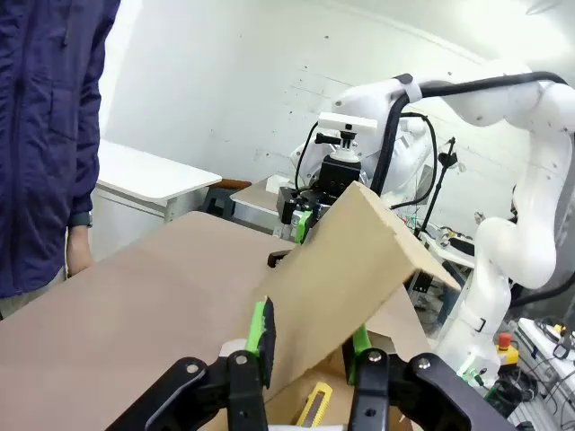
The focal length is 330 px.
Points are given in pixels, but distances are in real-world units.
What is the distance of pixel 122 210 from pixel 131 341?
97.6 cm

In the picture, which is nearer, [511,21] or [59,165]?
[59,165]

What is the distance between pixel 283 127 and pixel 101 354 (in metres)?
3.030

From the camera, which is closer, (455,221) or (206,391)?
(206,391)

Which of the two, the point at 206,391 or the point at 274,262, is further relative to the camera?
the point at 274,262

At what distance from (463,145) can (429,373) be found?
11.429 feet

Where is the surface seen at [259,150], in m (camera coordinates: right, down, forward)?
(-0.283, -0.701, 3.210)

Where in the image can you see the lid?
(346, 268)

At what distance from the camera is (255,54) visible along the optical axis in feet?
9.765

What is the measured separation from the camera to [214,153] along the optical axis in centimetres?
325.3

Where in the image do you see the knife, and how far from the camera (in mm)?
(315, 404), 333 mm

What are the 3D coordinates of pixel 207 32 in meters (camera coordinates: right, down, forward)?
(-0.636, -1.484, 2.235)

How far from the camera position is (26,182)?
29.5 cm

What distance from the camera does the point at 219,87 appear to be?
2894mm

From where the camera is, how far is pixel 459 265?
1915 millimetres

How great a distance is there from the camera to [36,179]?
1.014ft

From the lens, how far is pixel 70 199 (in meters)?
0.399

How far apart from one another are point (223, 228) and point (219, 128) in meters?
2.617

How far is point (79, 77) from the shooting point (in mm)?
339
